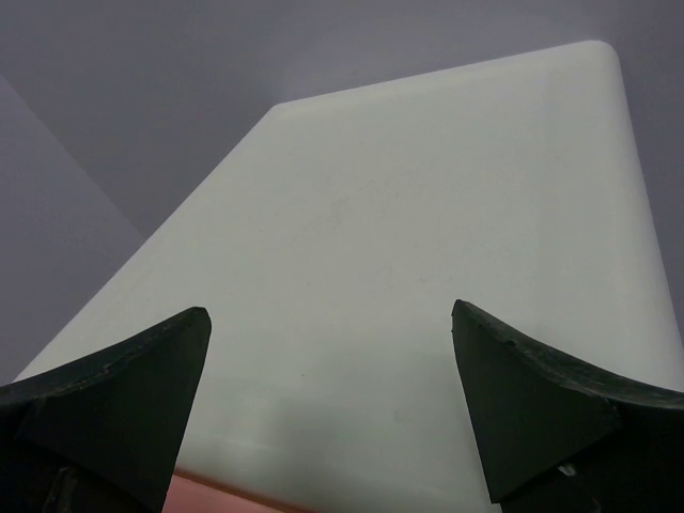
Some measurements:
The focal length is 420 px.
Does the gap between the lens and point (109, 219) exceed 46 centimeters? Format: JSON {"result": true}
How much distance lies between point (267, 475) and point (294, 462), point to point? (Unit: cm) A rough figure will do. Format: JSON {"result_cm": 1}
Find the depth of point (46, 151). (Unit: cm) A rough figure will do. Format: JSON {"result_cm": 63}
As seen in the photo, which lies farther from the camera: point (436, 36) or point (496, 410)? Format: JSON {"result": "point (436, 36)"}
